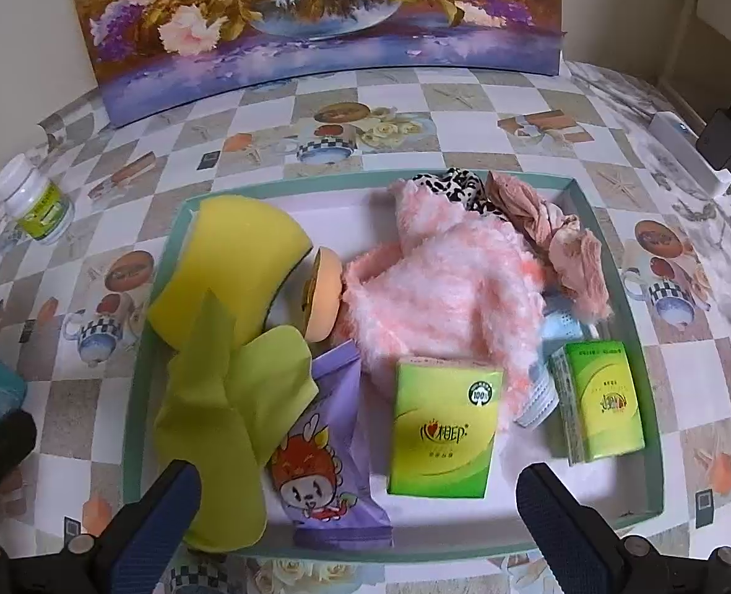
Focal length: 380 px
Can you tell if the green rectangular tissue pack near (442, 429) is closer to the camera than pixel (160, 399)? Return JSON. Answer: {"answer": true}
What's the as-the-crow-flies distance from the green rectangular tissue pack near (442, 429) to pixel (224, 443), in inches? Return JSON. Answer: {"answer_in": 4.0}
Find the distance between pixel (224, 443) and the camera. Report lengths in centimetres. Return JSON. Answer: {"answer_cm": 16.0}
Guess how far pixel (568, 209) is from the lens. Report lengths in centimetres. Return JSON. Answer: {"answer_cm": 25.5}
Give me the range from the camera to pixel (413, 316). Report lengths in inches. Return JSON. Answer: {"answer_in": 7.2}
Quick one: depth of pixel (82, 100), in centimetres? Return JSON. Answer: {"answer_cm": 40.9}
